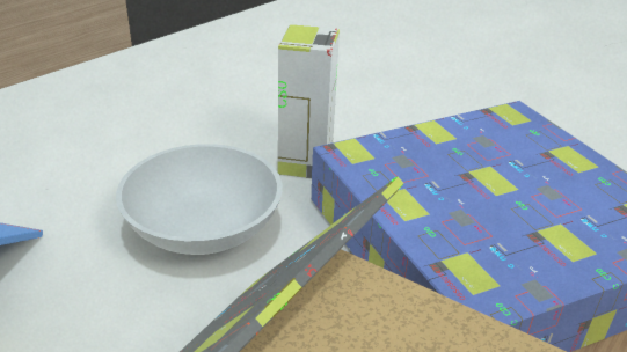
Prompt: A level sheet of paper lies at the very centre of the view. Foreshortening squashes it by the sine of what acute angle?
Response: 35 deg

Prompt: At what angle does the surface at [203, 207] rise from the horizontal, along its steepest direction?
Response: 0 deg

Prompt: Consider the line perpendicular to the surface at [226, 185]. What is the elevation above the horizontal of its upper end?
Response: 49 deg

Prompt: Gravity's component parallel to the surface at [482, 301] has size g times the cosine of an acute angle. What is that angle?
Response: 90 deg

